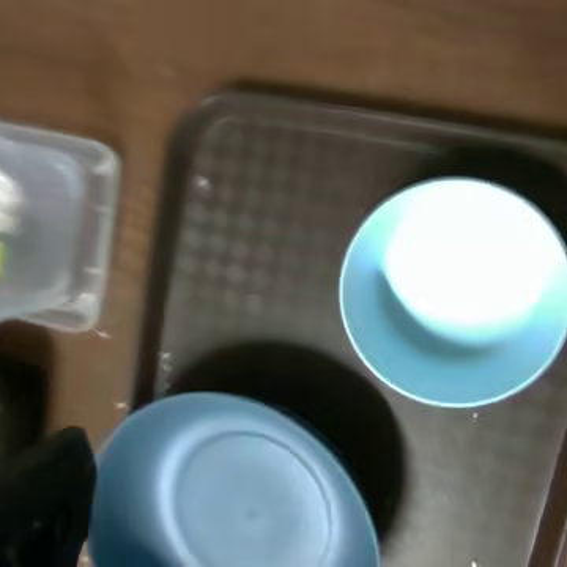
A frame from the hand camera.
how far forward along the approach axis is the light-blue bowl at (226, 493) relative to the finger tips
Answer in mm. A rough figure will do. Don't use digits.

One hundred ninety-six millimetres.

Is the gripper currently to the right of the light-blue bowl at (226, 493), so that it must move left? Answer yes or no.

Yes.

